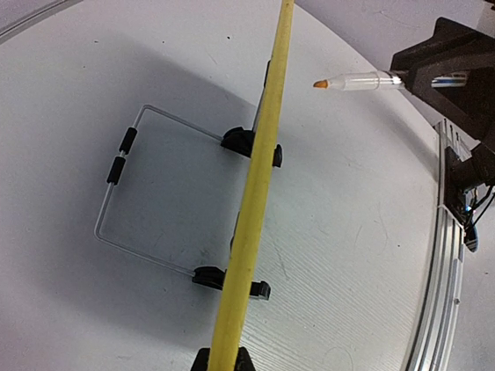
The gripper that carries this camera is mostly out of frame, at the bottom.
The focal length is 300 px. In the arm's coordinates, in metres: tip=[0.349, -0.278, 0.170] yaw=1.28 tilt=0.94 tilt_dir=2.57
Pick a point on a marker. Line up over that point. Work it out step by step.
Marker: at (378, 79)
Spot straight below the gripper: (157, 343)
Offset right in the picture ≈ 0.068 m
Offset up in the picture ≈ 0.123 m
Picture right, in the arm's axes = (cos(yaw), sin(yaw)) = (cos(1.28), sin(1.28)) = (0.287, 0.958)
Picture up, in the arm's axes = (-sin(yaw), cos(yaw)) = (-0.958, 0.287)
Move = offset right × picture right + offset up × picture up = 0.068 × (0.287, 0.958) + 0.123 × (-0.958, 0.287) = (-0.098, 0.100) m
Goal = tip + move = (0.349, -0.278) + (-0.098, 0.100) = (0.251, -0.178) m
Distance to move = √((-0.098)² + 0.100²) = 0.140 m
Already lined up (within 0.02 m)? 0.140 ≥ 0.02, so no
